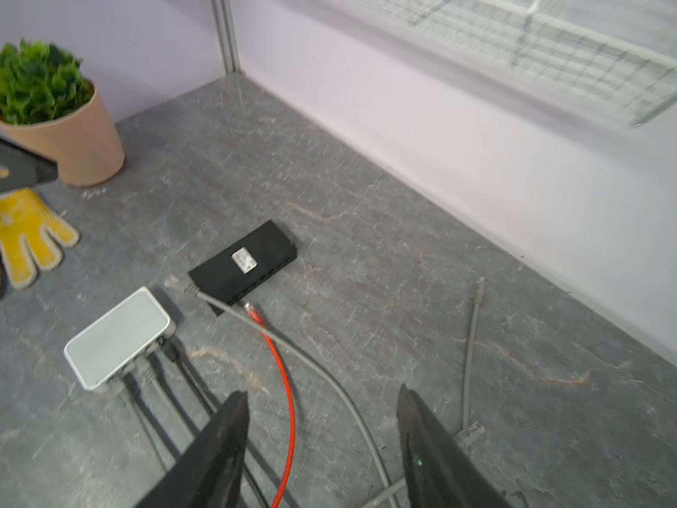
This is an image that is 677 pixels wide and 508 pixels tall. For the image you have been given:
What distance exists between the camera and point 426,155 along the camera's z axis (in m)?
0.520

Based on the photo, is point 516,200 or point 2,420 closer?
point 2,420

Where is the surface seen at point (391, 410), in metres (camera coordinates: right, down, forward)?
(0.062, 0.173, 0.348)

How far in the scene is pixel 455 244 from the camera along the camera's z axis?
48.7cm

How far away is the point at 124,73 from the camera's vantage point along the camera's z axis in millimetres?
550

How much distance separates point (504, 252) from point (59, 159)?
0.724 metres

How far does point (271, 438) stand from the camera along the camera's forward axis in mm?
320

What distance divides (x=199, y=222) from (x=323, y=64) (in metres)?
0.377

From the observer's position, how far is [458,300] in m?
0.434

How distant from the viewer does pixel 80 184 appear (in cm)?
46.4

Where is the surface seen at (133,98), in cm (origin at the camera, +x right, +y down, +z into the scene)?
(-44.6, -31.6, 58.6)

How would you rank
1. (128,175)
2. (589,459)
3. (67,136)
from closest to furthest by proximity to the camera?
(589,459)
(67,136)
(128,175)

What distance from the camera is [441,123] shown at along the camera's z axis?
473mm

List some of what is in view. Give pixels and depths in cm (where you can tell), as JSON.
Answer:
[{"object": "black cable", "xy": [174, 353]}, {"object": "white wire basket", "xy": [527, 43]}, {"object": "grey marbled counter", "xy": [396, 264], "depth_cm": 45.4}]

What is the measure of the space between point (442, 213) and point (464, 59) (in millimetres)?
222

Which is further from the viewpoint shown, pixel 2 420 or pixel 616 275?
pixel 616 275

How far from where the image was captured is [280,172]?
0.535 metres

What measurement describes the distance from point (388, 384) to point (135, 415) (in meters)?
0.295
